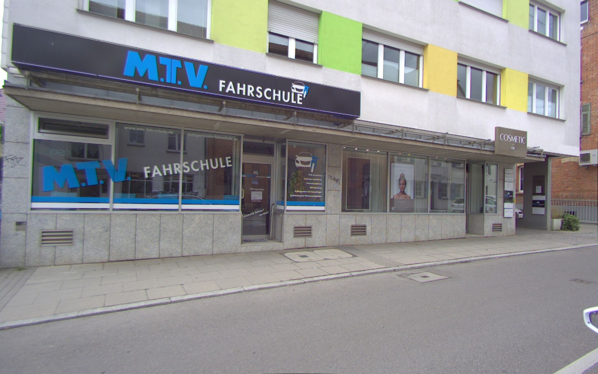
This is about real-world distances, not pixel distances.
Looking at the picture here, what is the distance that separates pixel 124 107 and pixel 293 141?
4.08 m

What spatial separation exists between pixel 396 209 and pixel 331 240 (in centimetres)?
269

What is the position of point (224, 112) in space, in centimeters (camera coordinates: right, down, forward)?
(-176, -170, 701)

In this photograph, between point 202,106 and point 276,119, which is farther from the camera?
point 202,106

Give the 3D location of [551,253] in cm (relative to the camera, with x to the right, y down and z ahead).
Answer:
(659, 161, 807)

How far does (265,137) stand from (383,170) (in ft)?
13.0

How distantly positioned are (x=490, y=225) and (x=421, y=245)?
4.56 m

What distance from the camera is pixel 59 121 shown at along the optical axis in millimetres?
5944

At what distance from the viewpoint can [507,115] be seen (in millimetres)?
11189

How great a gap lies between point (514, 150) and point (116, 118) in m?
10.9

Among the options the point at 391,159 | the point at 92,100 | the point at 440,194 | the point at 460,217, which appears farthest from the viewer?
the point at 440,194

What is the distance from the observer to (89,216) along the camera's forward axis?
598cm

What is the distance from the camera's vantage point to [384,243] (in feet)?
28.2

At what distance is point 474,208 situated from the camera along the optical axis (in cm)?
1167

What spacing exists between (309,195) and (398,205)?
287 centimetres

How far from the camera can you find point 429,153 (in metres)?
9.72

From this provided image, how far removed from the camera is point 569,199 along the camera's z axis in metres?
18.9

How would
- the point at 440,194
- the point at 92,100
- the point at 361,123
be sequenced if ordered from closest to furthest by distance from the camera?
the point at 92,100
the point at 361,123
the point at 440,194

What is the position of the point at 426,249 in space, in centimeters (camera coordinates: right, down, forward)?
(320, 149, 784)

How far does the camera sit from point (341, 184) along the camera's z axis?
9305mm

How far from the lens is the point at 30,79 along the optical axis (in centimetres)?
508

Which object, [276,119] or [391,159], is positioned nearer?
[276,119]

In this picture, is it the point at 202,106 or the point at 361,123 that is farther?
the point at 361,123
